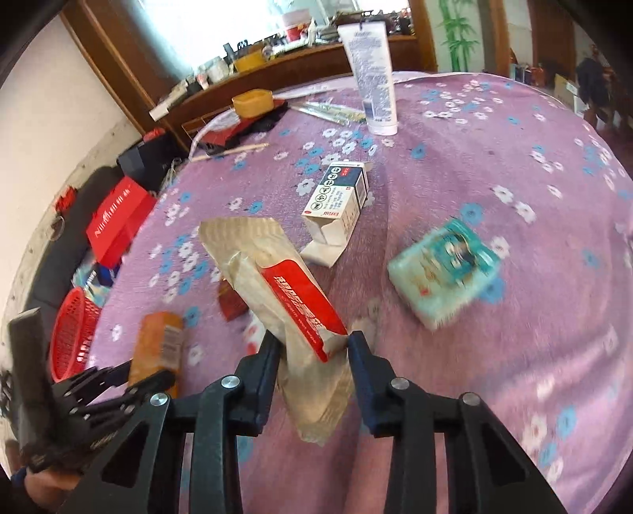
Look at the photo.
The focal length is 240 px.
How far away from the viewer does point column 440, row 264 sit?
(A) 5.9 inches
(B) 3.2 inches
A
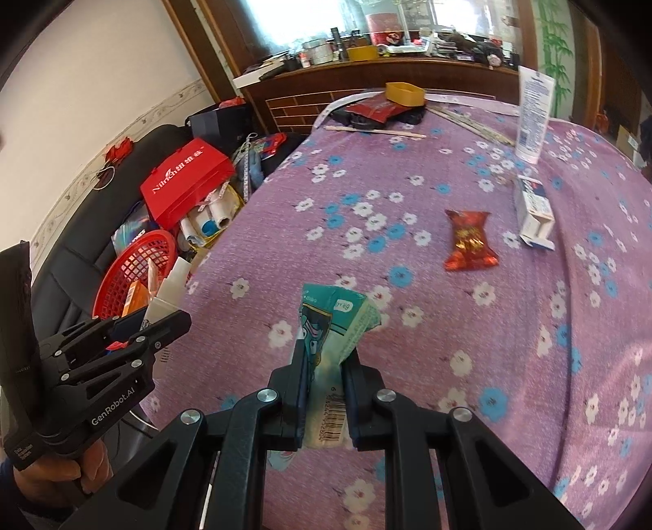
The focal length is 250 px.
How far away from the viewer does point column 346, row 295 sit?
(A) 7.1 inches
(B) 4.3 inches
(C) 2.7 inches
B
